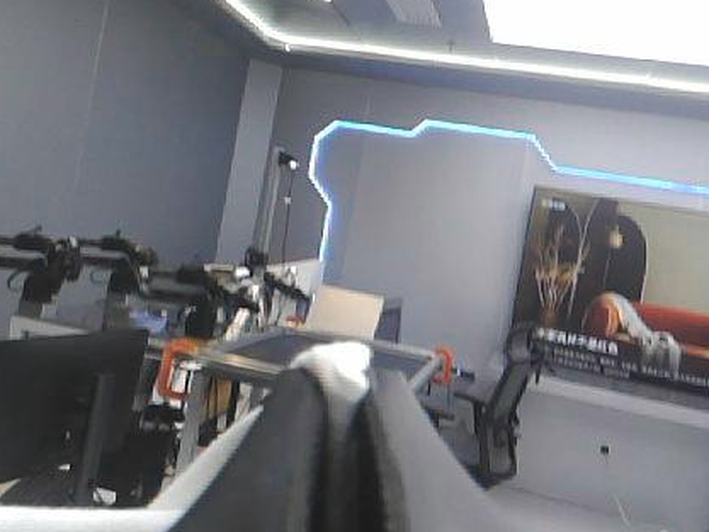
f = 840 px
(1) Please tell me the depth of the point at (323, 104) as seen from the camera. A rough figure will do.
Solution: Approximately 21 feet
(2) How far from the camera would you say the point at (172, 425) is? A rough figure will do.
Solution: Approximately 9 feet
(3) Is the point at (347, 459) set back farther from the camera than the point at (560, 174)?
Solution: No
